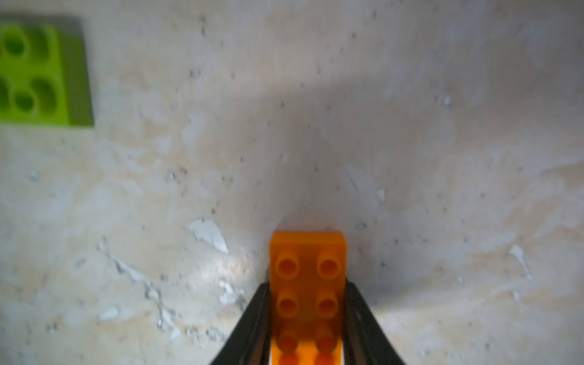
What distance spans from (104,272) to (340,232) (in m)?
0.110

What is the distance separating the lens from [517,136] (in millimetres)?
84

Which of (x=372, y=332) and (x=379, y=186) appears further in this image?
(x=379, y=186)

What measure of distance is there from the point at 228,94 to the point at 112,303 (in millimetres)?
107

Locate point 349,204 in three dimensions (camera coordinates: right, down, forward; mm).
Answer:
(22, 11, 89)

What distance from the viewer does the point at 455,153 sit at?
0.086 meters

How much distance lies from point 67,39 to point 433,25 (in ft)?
0.426

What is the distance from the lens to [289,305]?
8.0 centimetres

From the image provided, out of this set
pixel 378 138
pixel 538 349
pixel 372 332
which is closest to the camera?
pixel 372 332

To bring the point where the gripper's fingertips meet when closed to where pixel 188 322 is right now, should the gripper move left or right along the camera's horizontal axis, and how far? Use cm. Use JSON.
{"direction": "left", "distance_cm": 5.5}

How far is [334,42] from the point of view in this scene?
0.252 feet

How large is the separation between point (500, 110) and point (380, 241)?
0.069 m

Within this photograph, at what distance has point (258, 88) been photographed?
0.080m

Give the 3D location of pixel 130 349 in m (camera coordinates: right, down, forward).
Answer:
(-0.085, 0.080, 0.103)

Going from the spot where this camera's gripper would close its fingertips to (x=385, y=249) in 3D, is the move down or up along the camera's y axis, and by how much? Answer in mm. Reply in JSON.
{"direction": "up", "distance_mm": 21}

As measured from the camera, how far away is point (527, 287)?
0.098 meters

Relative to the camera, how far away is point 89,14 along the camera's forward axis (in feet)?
0.241

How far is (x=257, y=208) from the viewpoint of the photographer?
89 millimetres

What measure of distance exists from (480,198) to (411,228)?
0.032 meters

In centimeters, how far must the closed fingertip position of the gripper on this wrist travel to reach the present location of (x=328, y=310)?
2.0

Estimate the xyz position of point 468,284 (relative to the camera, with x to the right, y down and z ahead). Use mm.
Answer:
(81, 47, 98)

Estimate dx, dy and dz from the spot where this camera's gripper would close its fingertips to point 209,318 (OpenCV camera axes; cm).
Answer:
(-4.4, 1.3, 0.5)

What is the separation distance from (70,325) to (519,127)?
8.64 inches

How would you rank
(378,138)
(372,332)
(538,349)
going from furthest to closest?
1. (538,349)
2. (378,138)
3. (372,332)

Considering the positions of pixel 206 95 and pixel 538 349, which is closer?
pixel 206 95

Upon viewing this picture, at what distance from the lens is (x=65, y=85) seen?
70 mm
